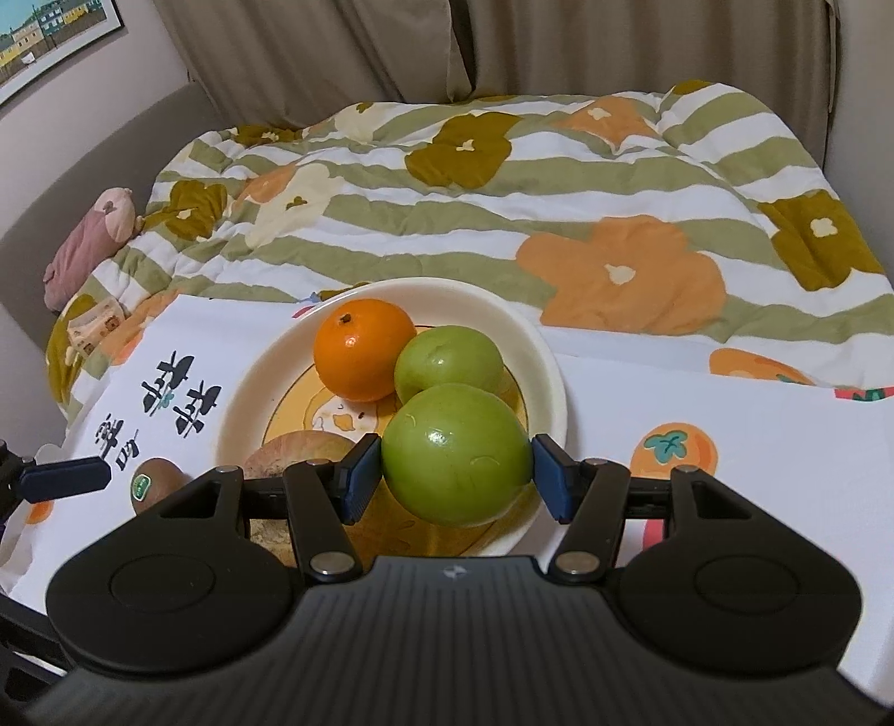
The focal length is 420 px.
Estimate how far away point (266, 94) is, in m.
1.259
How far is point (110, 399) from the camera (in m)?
0.331
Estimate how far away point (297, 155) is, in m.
1.149
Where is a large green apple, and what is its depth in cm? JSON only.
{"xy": [457, 462], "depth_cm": 11.8}
